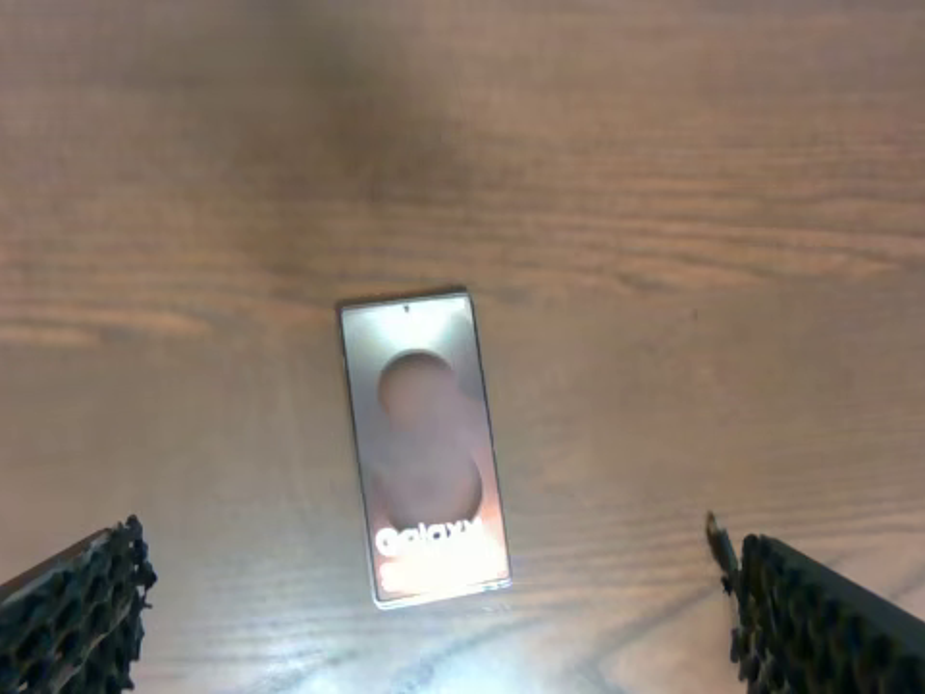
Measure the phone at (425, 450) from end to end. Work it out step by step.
Physical size ~ 16.7 cm
Edge pixels: (406, 298), (444, 598)
Apparent size = sqrt((444 - 406)**2 + (598 - 298)**2) = 302 px
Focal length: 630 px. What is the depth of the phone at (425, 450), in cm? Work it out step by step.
Distance from the camera = focal length * physical size / apparent size = 630 * 16.7 / 302 = 34.8 cm
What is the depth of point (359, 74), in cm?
37.7
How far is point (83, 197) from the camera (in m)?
0.342
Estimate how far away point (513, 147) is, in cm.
38.8
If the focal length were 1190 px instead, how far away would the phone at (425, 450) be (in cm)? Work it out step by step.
Distance from the camera = focal length * physical size / apparent size = 1190 * 16.7 / 302 = 65.8 cm
